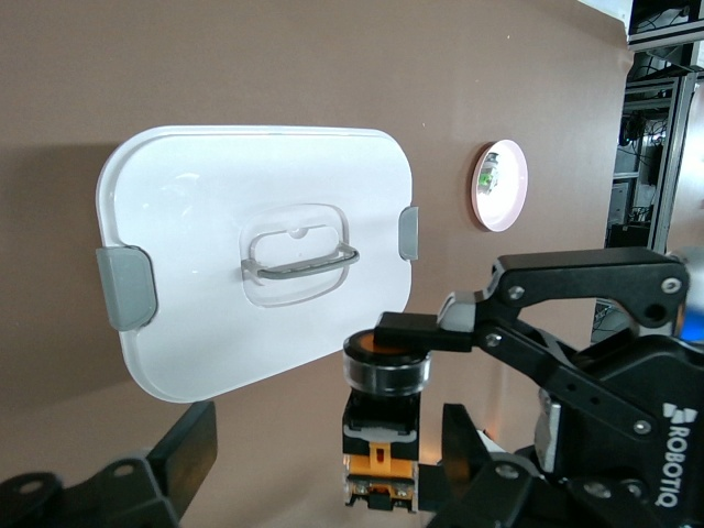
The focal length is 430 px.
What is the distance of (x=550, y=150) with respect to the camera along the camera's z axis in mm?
1002

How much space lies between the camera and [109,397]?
474 millimetres

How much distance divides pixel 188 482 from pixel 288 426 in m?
0.547

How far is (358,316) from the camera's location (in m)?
0.486

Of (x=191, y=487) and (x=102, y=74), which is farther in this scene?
(x=102, y=74)

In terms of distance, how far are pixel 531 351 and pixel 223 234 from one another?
0.264 metres

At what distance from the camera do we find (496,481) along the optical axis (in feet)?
0.341

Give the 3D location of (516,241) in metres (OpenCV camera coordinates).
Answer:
(0.369, -0.063, 0.976)

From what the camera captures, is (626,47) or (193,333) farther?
(626,47)

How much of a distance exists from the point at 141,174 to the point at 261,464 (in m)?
0.474

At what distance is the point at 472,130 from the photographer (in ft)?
2.623

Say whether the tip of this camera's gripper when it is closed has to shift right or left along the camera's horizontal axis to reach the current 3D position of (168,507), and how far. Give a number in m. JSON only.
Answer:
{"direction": "left", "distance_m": 0.028}

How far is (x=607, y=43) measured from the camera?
109.8 cm

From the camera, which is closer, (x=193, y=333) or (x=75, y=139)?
(x=193, y=333)

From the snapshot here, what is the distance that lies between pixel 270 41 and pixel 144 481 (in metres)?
0.533

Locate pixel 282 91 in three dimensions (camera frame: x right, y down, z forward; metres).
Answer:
(-0.093, -0.225, 0.541)

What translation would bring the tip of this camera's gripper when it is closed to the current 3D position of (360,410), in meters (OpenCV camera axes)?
(0.013, 0.009, 0.049)

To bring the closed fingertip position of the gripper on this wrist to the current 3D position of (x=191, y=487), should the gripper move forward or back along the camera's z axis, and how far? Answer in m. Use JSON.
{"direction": "back", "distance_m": 0.031}

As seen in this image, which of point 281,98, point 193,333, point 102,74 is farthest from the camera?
point 281,98

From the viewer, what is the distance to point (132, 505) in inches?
3.52

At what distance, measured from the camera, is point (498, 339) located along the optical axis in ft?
0.685

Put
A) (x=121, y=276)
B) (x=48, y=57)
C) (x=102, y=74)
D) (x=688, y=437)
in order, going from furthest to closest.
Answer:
(x=102, y=74)
(x=48, y=57)
(x=121, y=276)
(x=688, y=437)

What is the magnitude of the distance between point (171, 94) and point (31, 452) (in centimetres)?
40.2

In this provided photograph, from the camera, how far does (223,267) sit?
1.215ft

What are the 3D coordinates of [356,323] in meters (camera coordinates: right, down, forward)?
(0.002, 0.063, 0.489)

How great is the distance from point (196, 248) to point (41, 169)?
0.615 ft

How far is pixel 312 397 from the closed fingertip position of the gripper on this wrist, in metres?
0.523
